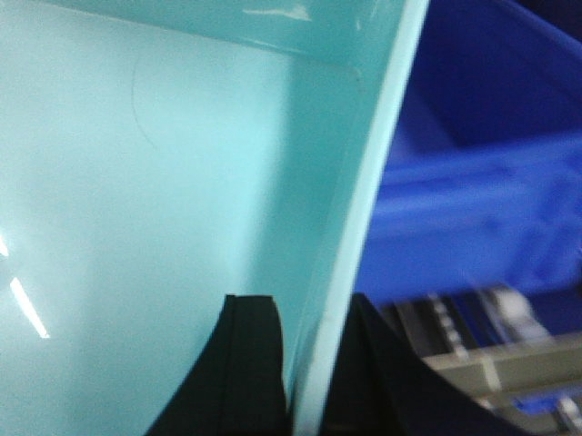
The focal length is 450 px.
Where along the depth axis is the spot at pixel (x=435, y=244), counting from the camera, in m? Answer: I'd estimate 0.317m.
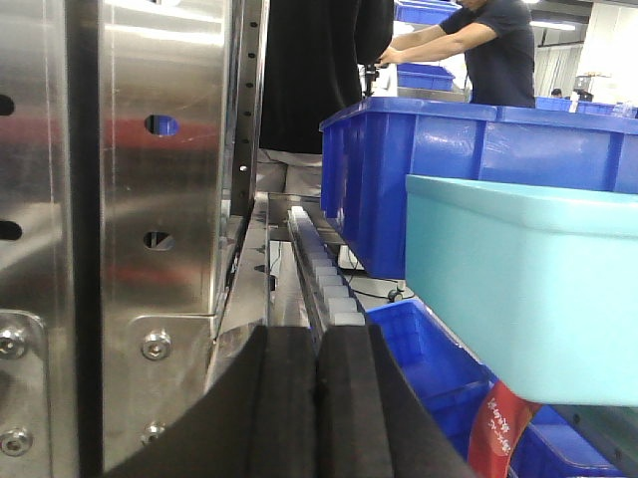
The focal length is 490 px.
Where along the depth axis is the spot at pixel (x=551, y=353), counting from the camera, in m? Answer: I'd estimate 0.251m.
